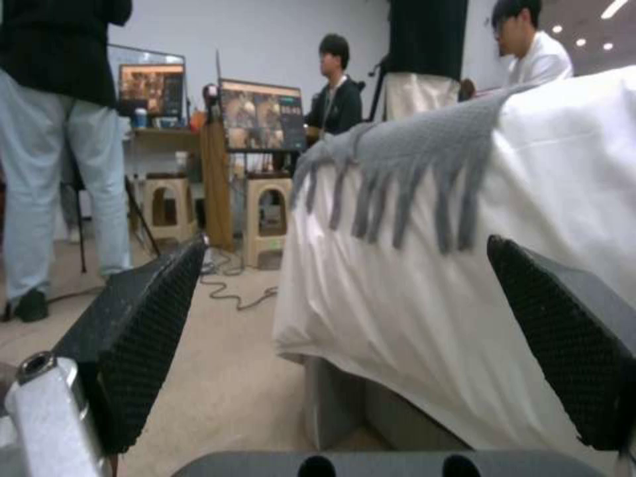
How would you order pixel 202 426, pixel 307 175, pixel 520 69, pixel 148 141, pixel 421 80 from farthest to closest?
pixel 148 141 > pixel 520 69 > pixel 421 80 > pixel 202 426 > pixel 307 175

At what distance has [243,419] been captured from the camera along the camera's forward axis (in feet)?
2.67

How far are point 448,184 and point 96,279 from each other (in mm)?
1993

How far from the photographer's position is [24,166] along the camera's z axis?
4.054 ft

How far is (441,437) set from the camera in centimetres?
51.8

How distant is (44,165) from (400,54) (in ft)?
4.67

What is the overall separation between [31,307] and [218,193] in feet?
3.73

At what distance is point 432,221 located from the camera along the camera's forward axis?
35.3 cm

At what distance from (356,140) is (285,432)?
21.99 inches

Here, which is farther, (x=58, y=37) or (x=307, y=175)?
(x=58, y=37)

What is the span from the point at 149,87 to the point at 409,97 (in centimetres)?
190.8

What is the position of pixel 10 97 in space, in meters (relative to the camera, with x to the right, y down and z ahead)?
(-1.161, -0.402, 1.188)

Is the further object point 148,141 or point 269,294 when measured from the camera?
point 148,141

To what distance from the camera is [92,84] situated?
1309 mm

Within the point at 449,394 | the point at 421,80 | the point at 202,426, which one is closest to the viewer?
the point at 449,394

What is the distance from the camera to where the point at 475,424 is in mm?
320

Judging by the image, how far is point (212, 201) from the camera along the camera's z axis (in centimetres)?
230.3

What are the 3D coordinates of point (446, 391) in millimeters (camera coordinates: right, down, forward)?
(134, 122, 344)

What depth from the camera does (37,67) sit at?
119.8cm

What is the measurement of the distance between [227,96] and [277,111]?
0.30 meters

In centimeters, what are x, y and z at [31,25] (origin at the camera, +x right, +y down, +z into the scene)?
(-107.4, -59.7, 117.7)

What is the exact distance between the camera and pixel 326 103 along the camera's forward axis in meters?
2.22

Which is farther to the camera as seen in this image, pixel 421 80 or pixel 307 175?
pixel 421 80
